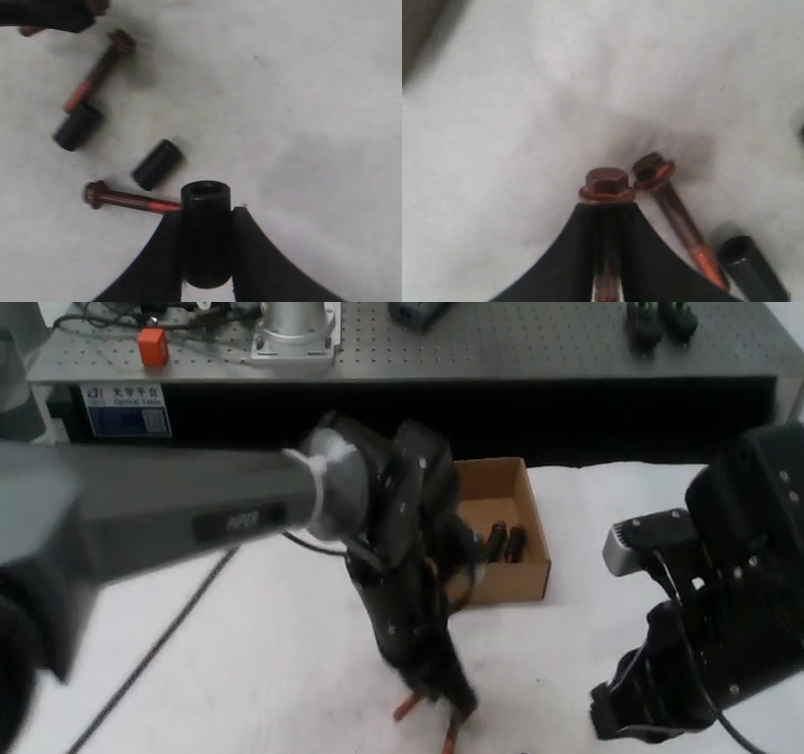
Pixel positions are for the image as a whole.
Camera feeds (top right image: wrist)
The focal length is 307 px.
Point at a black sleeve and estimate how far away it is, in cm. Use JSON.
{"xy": [752, 271], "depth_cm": 13.4}
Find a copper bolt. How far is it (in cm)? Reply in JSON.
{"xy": [604, 185], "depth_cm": 10.6}
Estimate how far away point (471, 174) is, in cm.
12.8
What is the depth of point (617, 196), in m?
0.106
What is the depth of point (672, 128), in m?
0.132
